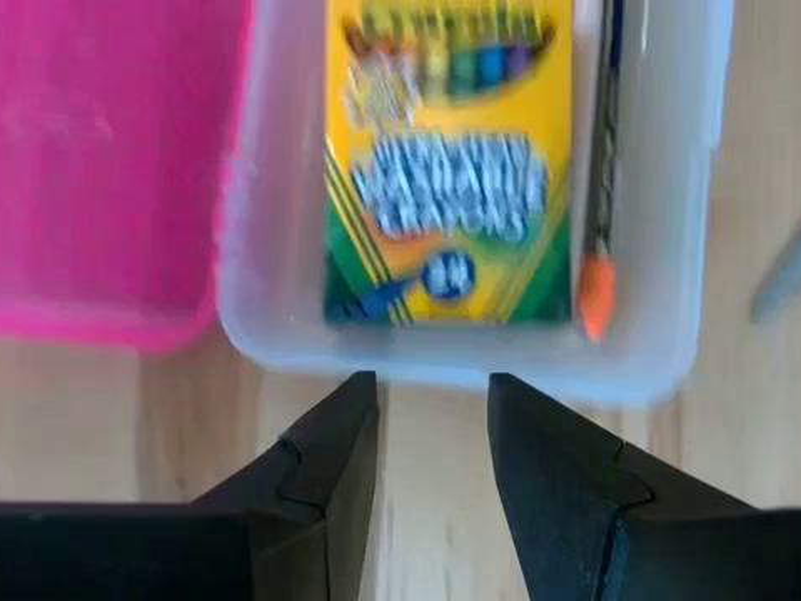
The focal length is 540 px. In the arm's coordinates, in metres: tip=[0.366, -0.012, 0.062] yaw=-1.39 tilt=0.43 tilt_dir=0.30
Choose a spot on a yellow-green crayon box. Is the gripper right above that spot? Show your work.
Yellow-green crayon box: pixel (446, 67)
Spot straight below the gripper: (436, 379)
Error right in the image ≈ 0.003 m
Error up in the image ≈ 0.088 m
Image right, in the arm's axes = (cos(yaw), sin(yaw)) = (cos(-1.39), sin(-1.39)) = (0.180, -0.984)
Image up, in the arm's axes = (-sin(yaw), cos(yaw)) = (0.984, 0.180)
Move = error right × image right + error up × image up = 0.003 × (0.180, -0.984) + 0.088 × (0.984, 0.180) = (0.087, 0.013) m
New position = tip + move = (0.366, -0.012) + (0.087, 0.013) = (0.453, 0.001) m
Distance to move = √(0.087² + 0.013²) = 0.088 m
Lined up (within 0.02 m)? 0.088 ≥ 0.02, so no
